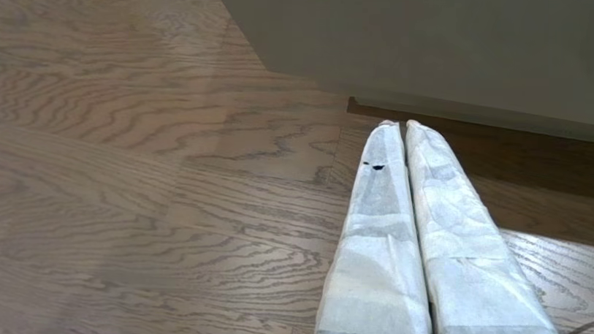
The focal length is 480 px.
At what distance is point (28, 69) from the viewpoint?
1.171m

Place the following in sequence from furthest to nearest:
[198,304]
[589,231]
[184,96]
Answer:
[184,96] → [198,304] → [589,231]

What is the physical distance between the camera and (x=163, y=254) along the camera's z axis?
37.70 inches

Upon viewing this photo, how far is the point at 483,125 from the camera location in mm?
881

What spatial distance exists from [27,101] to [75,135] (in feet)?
0.531

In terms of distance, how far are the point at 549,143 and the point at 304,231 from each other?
0.493 m

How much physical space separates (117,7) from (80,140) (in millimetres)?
324

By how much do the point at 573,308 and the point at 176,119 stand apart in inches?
33.15

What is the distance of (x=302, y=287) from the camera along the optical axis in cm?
87.8

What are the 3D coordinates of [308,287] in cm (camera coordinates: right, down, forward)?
(2.4, 21.9, 87.5)

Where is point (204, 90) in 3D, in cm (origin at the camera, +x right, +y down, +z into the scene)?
(-18.9, -16.2, 103.9)

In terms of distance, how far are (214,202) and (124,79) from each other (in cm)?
36.1

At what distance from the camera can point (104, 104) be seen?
3.568ft

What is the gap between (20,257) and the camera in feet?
3.401

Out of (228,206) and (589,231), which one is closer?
(589,231)

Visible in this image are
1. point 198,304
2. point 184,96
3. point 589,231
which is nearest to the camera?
point 589,231

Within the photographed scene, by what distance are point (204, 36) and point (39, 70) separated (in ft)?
1.283

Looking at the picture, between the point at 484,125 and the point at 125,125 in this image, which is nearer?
the point at 484,125

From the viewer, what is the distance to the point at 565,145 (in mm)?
833

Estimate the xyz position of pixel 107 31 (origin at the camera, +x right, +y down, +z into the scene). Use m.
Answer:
(-0.424, -0.309, 1.144)

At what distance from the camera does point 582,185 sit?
2.655ft

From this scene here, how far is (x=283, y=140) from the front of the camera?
3.166 ft

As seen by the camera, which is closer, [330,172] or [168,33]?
[330,172]
